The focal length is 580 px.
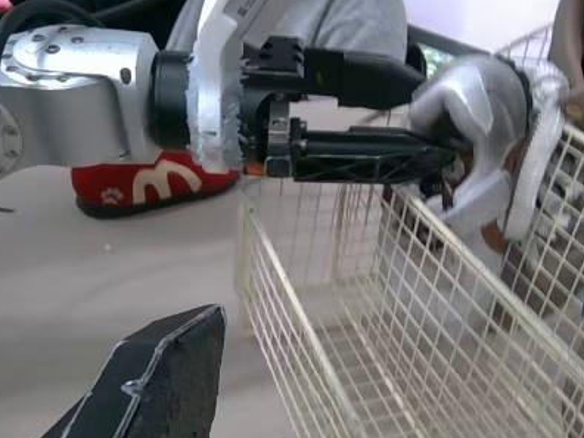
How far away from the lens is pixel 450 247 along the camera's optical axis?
0.256 metres

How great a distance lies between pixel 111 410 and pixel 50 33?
0.816 ft

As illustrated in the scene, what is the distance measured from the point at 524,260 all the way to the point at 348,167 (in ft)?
0.335

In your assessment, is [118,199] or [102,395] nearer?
[102,395]

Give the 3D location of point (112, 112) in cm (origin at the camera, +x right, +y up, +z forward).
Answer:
(-7.9, 4.7, 27.0)

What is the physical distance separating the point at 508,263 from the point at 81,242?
31.1cm

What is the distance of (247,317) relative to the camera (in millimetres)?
379

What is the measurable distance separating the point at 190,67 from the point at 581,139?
0.176 metres

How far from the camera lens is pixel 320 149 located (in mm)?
257

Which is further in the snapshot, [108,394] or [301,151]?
[301,151]

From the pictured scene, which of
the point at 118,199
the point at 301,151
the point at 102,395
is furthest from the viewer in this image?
the point at 118,199

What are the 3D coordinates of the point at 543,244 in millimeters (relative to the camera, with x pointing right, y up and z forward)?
(121, -12, 266)

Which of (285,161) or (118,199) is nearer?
(285,161)

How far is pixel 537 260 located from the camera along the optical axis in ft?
0.906

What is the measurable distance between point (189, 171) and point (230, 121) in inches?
9.81

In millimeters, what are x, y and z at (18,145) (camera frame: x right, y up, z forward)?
(-120, 32, 271)

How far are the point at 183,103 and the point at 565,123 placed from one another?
0.567 ft

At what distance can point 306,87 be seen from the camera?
0.291 meters

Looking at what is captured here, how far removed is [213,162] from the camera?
0.271 m

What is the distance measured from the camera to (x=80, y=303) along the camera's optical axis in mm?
388

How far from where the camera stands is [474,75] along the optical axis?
25.0cm

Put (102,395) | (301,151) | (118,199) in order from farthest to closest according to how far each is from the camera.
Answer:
1. (118,199)
2. (301,151)
3. (102,395)

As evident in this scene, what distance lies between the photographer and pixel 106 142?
27.5cm
